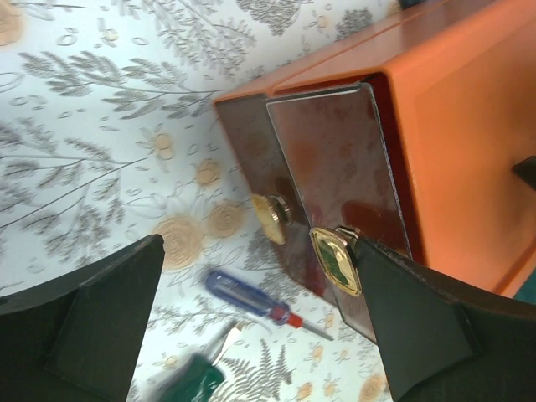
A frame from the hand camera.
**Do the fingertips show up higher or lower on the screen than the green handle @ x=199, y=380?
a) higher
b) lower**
a) higher

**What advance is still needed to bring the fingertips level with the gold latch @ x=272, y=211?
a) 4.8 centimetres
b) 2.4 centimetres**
a) 4.8 centimetres

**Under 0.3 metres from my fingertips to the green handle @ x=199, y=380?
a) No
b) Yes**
b) Yes

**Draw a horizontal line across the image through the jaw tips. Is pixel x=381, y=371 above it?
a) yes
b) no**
b) no

